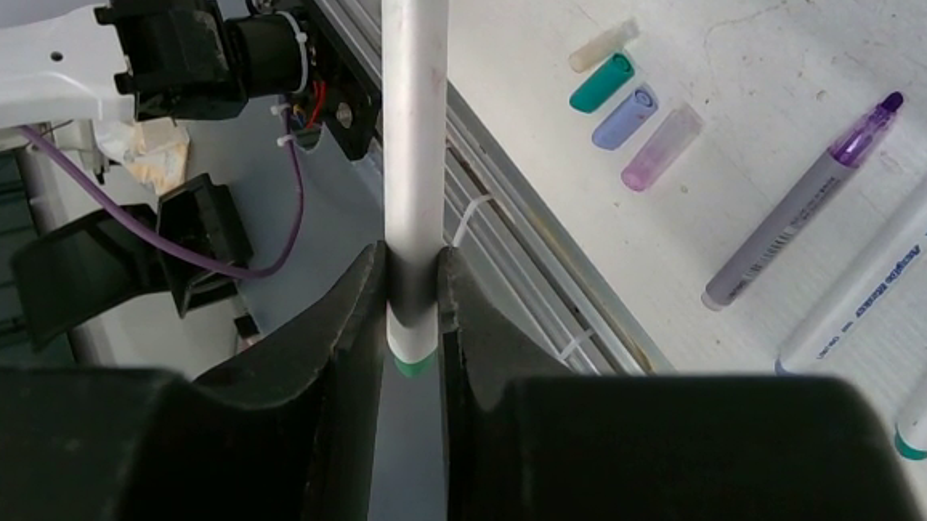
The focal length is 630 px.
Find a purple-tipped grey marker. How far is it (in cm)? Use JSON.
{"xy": [831, 172], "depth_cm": 20.3}
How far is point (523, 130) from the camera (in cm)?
33.2
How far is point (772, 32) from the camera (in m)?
0.218
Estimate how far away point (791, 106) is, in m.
0.218
